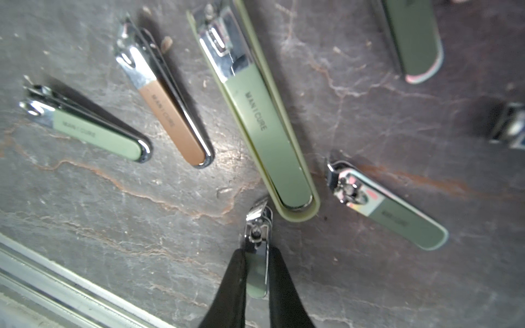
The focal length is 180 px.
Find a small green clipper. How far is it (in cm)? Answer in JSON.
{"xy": [219, 22], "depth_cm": 5.6}
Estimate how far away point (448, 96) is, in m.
0.064
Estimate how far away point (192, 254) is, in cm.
10.6
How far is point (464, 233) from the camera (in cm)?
7.7
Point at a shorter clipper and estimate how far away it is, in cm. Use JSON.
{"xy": [53, 111], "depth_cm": 7.9}
